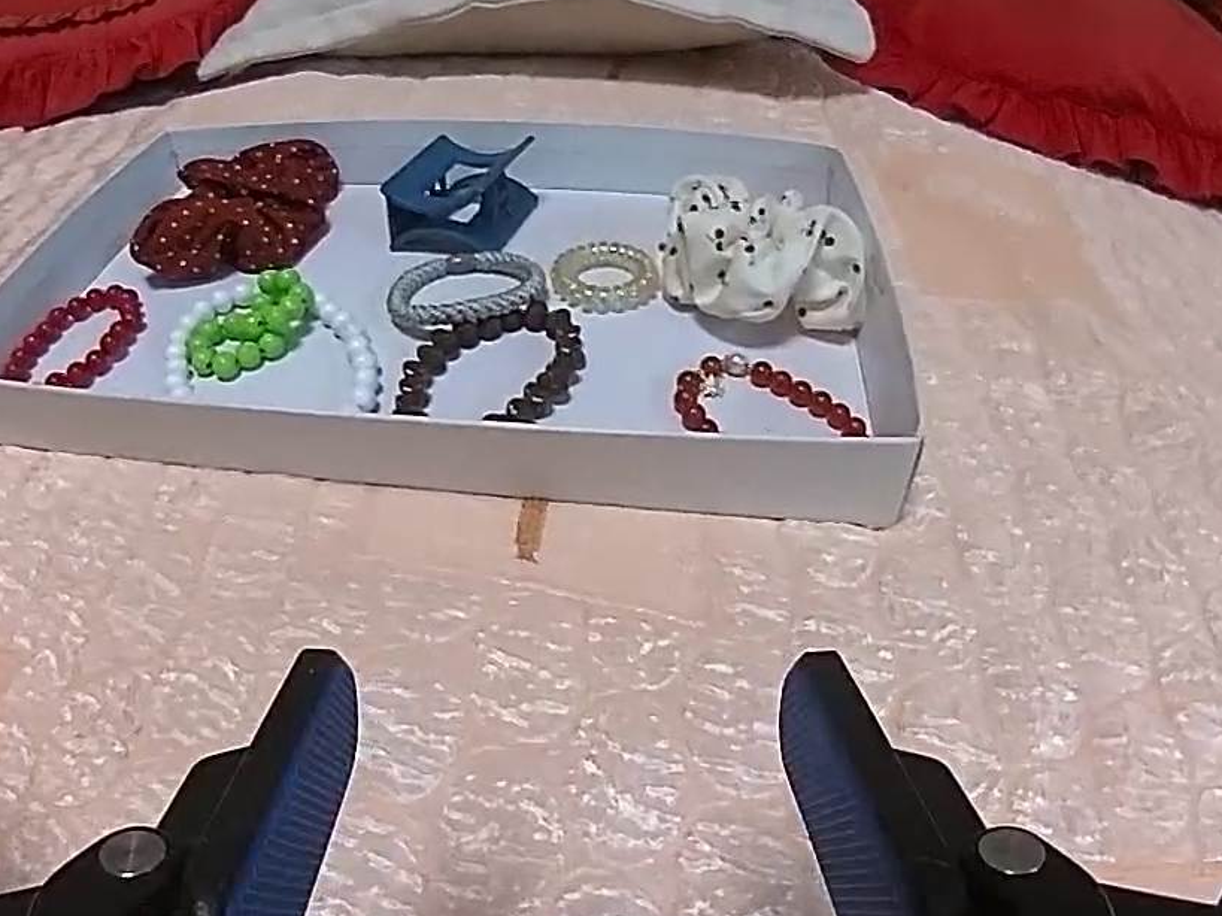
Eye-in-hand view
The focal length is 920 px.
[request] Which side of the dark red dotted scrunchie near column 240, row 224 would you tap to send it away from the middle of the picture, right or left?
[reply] right
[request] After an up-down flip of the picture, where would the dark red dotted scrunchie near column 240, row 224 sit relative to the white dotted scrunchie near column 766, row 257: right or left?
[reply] left
